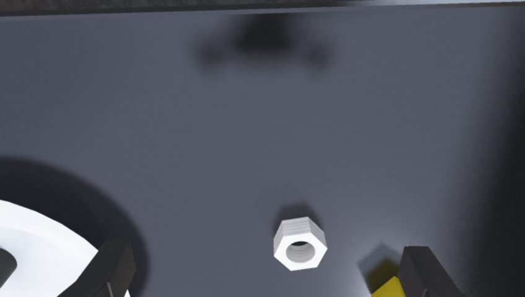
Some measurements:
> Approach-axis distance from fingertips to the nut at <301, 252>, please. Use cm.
11.0 centimetres
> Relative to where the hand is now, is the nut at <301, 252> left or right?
right
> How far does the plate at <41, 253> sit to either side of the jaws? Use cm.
left by 16.7 centimetres
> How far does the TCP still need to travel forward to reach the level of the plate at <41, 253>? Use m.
0.108 metres
